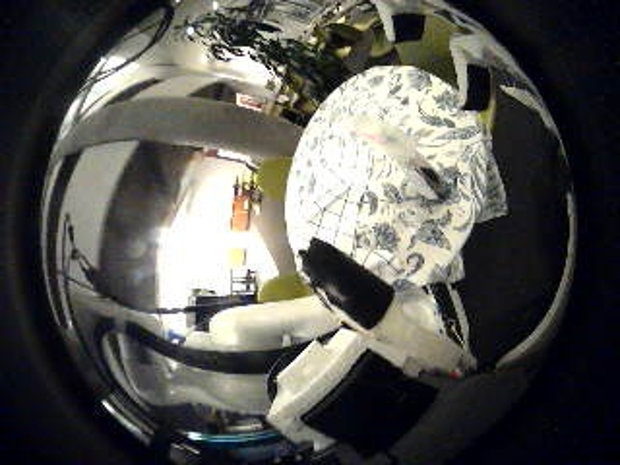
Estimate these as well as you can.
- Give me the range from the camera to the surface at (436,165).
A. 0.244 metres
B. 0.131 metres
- A.
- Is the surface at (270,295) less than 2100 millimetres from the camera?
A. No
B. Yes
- B.
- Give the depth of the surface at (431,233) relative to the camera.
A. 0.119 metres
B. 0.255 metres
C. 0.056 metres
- B.
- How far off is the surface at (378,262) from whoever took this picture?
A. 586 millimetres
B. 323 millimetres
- B.
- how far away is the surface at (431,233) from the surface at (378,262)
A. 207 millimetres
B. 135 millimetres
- B.
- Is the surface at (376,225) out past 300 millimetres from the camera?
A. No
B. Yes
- B.
